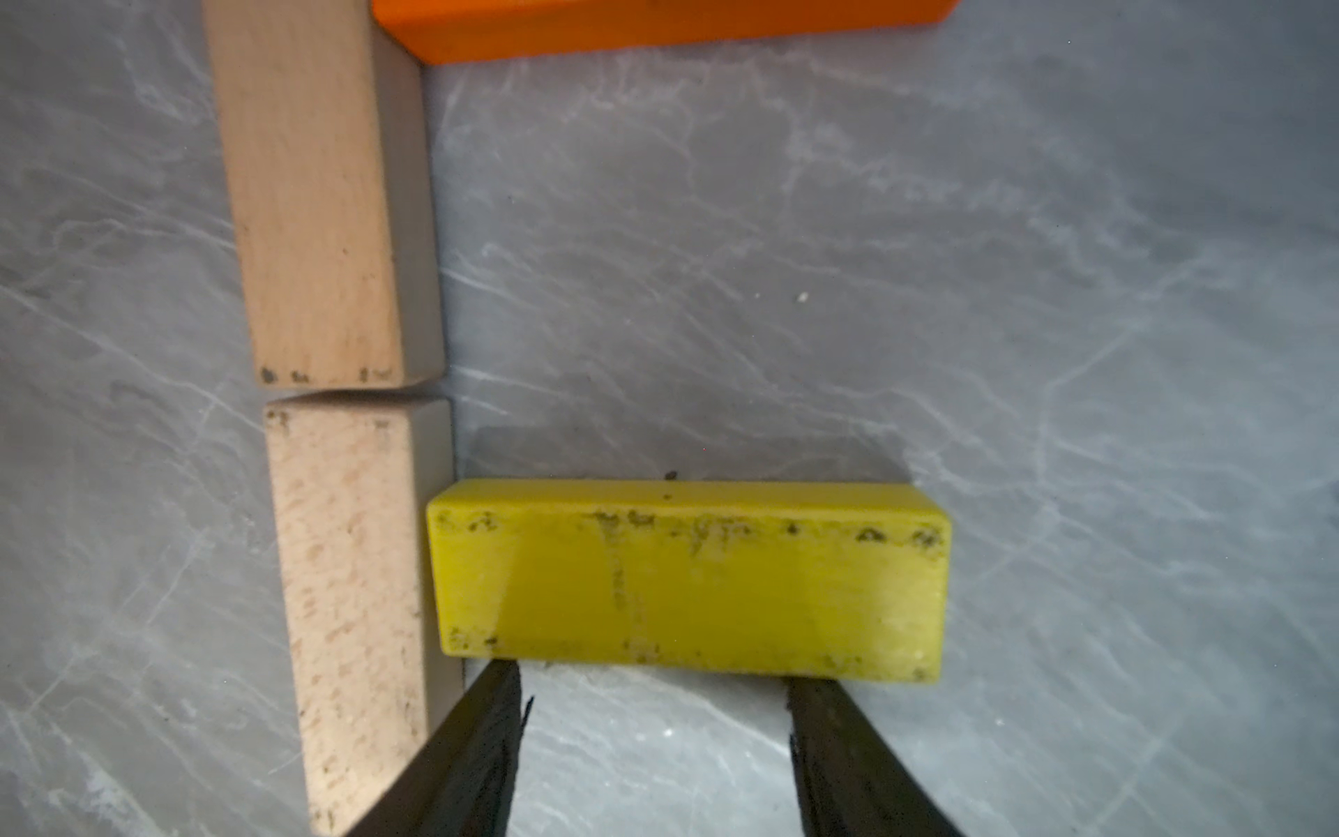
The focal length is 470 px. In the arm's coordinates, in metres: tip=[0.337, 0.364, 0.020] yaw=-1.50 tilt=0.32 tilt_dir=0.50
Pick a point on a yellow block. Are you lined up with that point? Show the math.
Yellow block: at (688, 580)
Spot straight below the gripper: (663, 650)
Error right in the picture ≈ 0.006 m
Error up in the picture ≈ 0.027 m
Picture right, in the arm's axes = (cos(yaw), sin(yaw)) = (cos(-1.50), sin(-1.50)) = (0.071, -0.997)
Picture up, in the arm's axes = (-sin(yaw), cos(yaw)) = (0.997, 0.071)
Move = error right · picture right + error up · picture up = 0.006 · (0.071, -0.997) + 0.027 · (0.997, 0.071) = (0.027, -0.004) m
Target = tip + move = (0.337, 0.364) + (0.027, -0.004) = (0.364, 0.360) m
Length of the move = √(0.027² + (-0.004)²) = 0.027 m
Lined up (within 0.02 m)? 0.027 ≥ 0.02, so no
